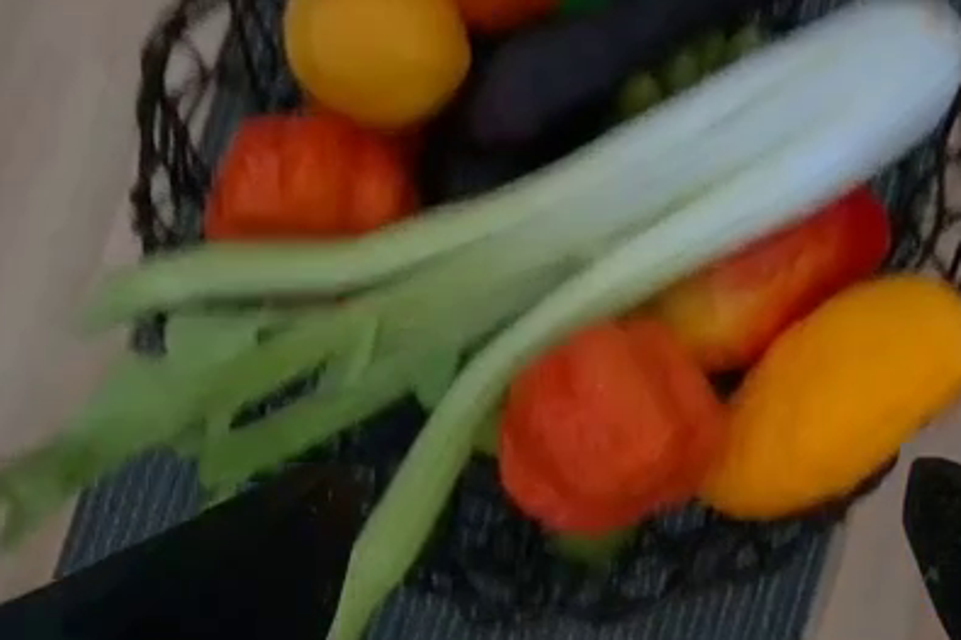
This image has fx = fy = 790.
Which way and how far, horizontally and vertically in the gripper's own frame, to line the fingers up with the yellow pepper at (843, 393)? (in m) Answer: 0.079 meters to the right, then 0.043 meters down.
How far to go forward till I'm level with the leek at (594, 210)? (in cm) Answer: 16.6 centimeters.
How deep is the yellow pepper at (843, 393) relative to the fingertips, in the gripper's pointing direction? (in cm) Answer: 14.8 centimeters.
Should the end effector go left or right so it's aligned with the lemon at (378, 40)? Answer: Left.
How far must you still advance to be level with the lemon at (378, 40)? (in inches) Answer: 7.1 inches.
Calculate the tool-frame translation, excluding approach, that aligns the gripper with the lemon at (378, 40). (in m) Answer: 0.075 meters to the left, then 0.067 meters up.
